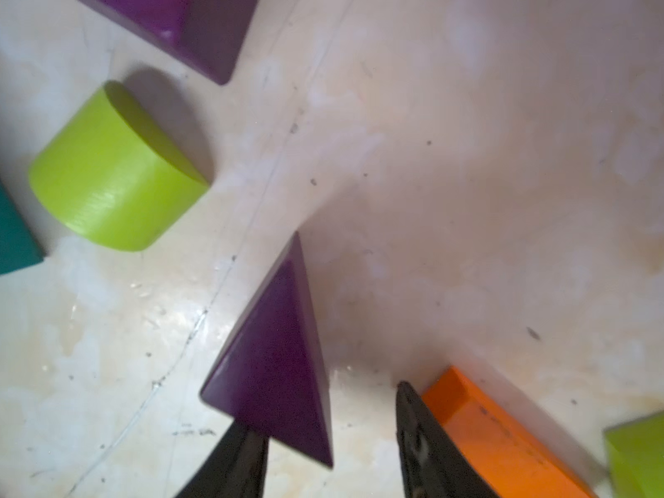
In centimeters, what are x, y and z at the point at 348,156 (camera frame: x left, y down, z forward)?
(-0.5, -2.7, 8.6)

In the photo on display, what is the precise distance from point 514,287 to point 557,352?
1.20 inches

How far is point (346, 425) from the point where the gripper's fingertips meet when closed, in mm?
19

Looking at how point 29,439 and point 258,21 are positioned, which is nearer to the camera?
point 258,21

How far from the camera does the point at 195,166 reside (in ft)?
0.276

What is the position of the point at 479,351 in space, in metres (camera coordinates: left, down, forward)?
(-0.054, 0.035, 0.103)

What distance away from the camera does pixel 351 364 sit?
0.102m

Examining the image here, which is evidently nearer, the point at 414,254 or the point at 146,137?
the point at 146,137

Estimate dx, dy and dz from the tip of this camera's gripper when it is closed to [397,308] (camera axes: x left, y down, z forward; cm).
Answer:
(-2.4, -3.0, 0.2)

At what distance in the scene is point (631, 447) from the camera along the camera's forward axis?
107 mm

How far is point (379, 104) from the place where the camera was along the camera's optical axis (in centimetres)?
8.4

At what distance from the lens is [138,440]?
10.5 centimetres

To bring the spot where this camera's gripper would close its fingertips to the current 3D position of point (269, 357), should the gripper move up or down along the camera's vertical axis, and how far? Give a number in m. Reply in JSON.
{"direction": "up", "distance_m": 0.026}

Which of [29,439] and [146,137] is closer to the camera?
[146,137]

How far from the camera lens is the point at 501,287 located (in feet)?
0.321

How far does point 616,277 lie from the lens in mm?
98

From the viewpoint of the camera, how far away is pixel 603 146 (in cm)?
8.8

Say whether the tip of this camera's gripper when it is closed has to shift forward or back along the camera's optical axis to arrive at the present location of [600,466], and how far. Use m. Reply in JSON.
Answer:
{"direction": "forward", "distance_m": 0.021}

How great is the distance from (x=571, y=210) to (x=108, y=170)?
136 mm

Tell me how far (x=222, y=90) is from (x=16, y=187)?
69 millimetres

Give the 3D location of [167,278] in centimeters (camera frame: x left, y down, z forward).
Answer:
(5.4, 0.9, 9.2)

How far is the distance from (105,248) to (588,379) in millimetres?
176

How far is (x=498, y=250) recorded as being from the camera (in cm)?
9.5

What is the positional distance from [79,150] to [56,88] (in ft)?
0.093

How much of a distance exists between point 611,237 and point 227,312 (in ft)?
0.431
